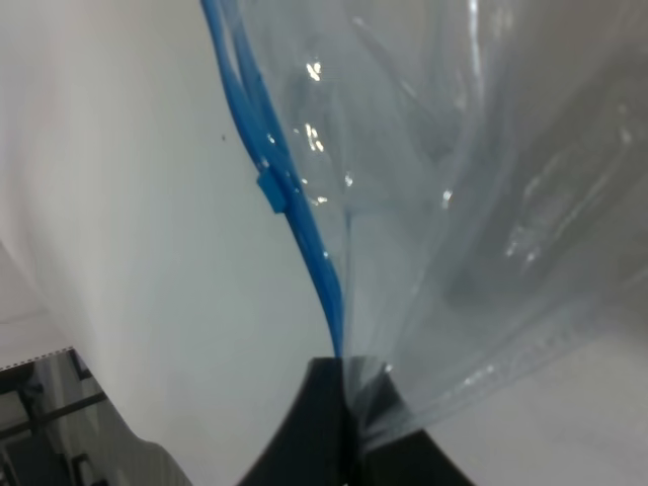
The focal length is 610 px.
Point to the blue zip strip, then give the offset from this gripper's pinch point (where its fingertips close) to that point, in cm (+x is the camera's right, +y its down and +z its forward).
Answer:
(273, 172), offset (-1.9, -5.2, 7.0)

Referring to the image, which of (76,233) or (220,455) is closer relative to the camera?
(220,455)

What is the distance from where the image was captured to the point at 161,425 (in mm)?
322

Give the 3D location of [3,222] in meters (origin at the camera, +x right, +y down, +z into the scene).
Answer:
(-0.276, -0.019, 0.532)

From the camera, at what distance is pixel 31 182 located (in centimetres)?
42.8

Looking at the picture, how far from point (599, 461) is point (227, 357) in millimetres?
153

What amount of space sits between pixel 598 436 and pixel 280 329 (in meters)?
0.110

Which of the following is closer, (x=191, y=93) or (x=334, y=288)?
(x=334, y=288)

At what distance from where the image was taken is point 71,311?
0.416 m

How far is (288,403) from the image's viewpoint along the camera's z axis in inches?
8.45

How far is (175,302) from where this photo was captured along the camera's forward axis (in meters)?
0.274

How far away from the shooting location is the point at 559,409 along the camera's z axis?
0.417 feet

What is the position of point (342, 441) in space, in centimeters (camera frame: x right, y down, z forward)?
(0.2, 3.0, 9.3)

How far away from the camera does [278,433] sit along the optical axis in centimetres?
8.9

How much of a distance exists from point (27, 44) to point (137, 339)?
18.6 centimetres

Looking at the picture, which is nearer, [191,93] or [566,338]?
[566,338]

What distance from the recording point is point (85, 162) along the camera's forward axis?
1.080ft

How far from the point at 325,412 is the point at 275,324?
11.6 centimetres
